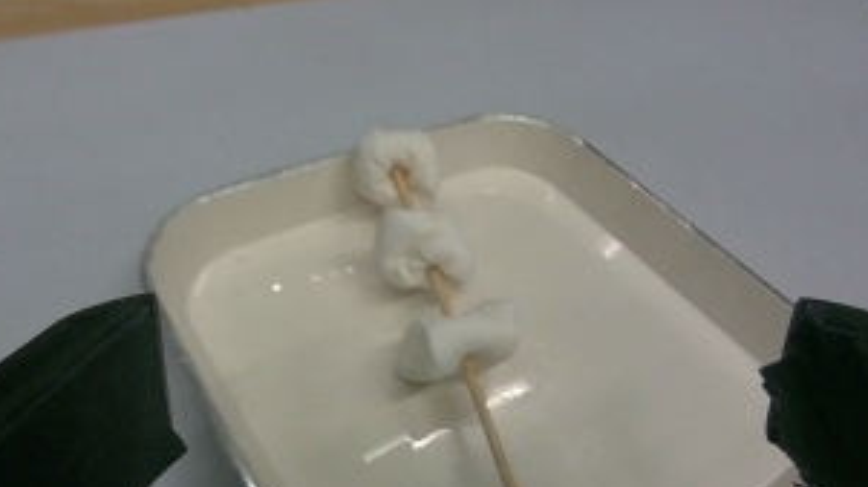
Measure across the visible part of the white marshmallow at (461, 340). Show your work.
Real span ≈ 3.2 cm
Opposite edges: (398, 358), (517, 325)
Span in pixels = sqrt((517 - 398)^2 + (358 - 325)^2) = 123 px
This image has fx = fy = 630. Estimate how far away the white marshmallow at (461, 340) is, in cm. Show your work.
Distance = focal length * real span / span in pixels = 630 * 3.2 / 123 = 16.4 cm
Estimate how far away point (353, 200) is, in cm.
20.3
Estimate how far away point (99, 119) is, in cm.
22.2
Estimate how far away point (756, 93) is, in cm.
30.0
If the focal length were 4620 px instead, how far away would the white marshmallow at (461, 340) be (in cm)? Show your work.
Distance = focal length * real span / span in pixels = 4620 * 3.2 / 123 = 120.2 cm
